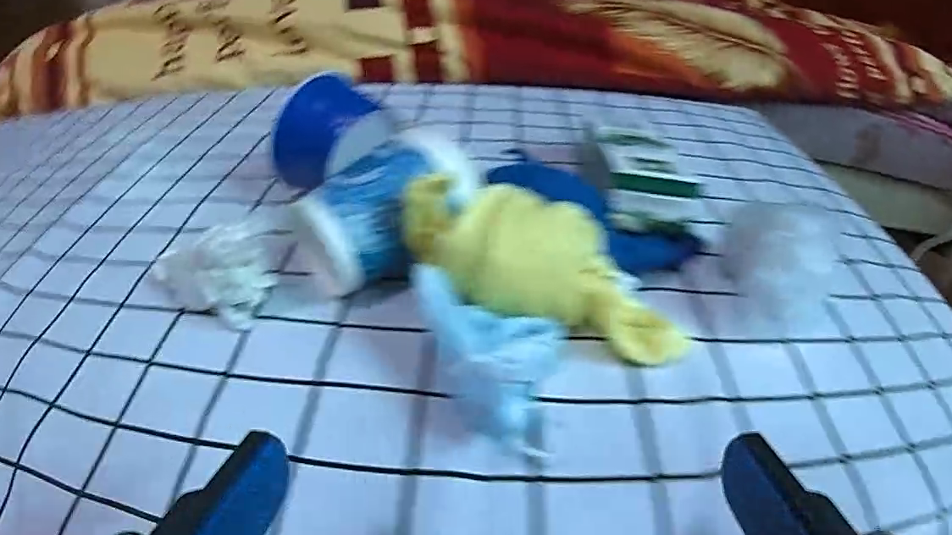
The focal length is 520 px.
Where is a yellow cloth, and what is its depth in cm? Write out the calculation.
Pixel: (517, 251)
Edge pixels: (529, 316), (571, 204)
Size in pixels = sqrt((571 - 529)^2 + (316 - 204)^2) = 120 px
True size ≈ 5.2 cm
Distance from the camera = focal length * true size / size in pixels = 520 * 5.2 / 120 = 22.5 cm
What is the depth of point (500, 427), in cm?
19.2
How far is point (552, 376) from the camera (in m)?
0.219
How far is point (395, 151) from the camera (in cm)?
25.1
